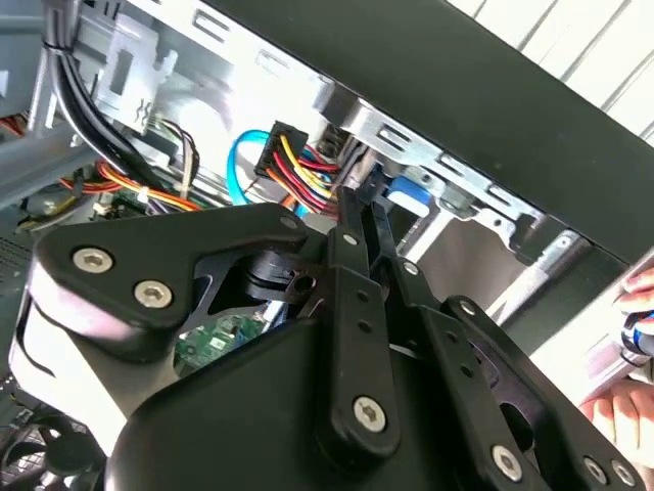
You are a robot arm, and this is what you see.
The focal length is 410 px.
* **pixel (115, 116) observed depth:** 0.251 metres
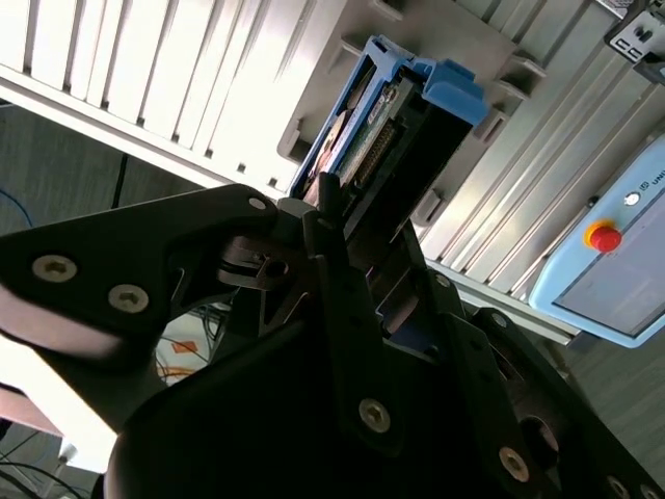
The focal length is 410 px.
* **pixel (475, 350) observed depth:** 0.094 metres
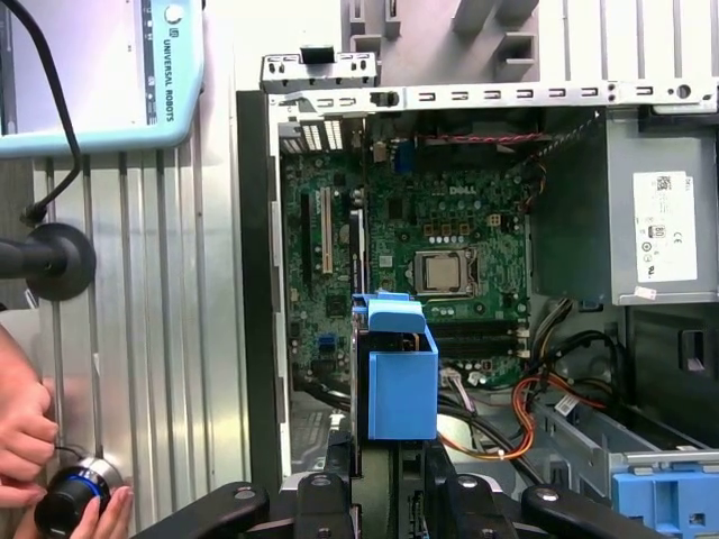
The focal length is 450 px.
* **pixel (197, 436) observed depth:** 0.473 metres
